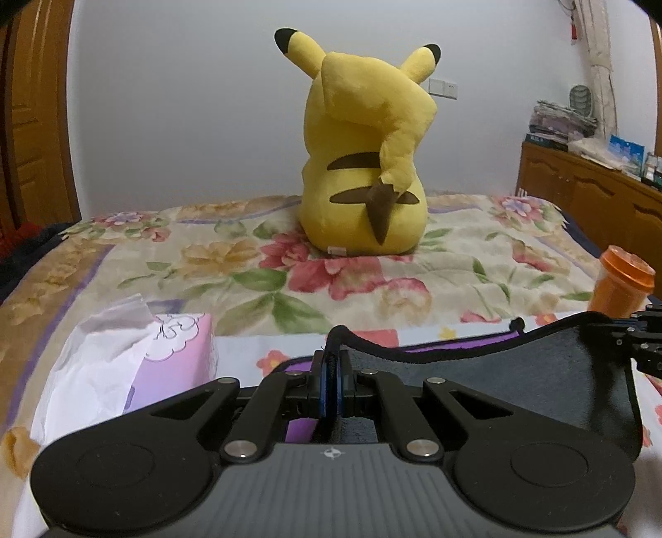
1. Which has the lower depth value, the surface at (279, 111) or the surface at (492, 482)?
The surface at (492, 482).
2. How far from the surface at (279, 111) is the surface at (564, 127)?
1.490 metres.
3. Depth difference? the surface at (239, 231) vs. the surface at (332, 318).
0.220 metres.
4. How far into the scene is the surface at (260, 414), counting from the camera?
0.073 metres.
